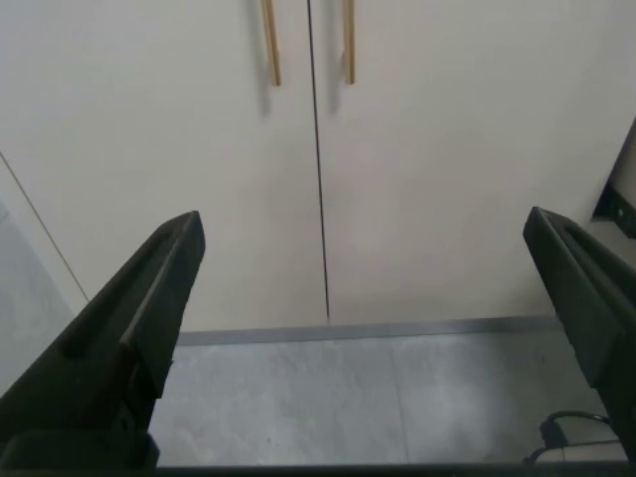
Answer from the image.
> Less than 0.4 m from the camera: is that where point <371, 115> is? Return a boolean.
false
> Estimate the camera's range to the double cabinet doors seen at <310, 146>. (Unit: metres)
0.552 m
> In this picture, how far from the camera is point <439, 171>? (Unit: metres)
0.577 m
> From the camera's point of view, is point <486, 190> or the floor seen at <351, 398> farther away?
the floor seen at <351, 398>
